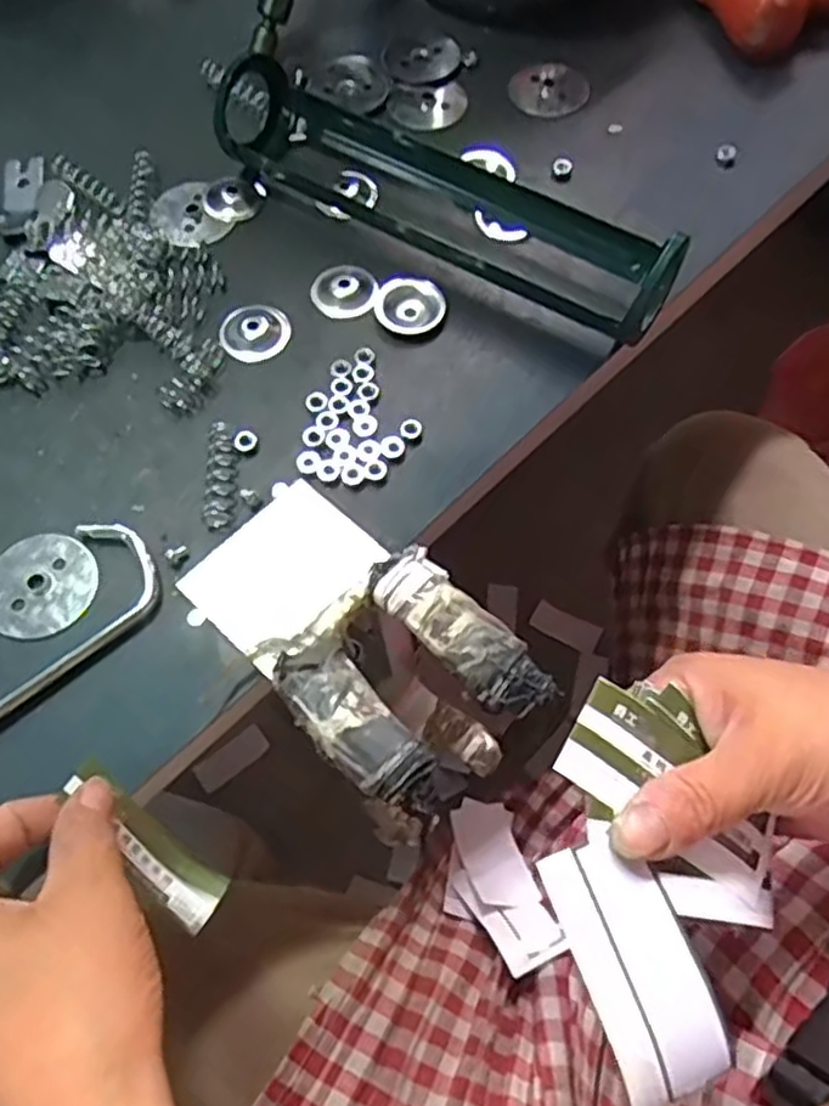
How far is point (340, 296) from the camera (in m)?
0.398
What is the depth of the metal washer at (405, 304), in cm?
39.6
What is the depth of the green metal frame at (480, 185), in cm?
40.5
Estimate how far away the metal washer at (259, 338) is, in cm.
38.7
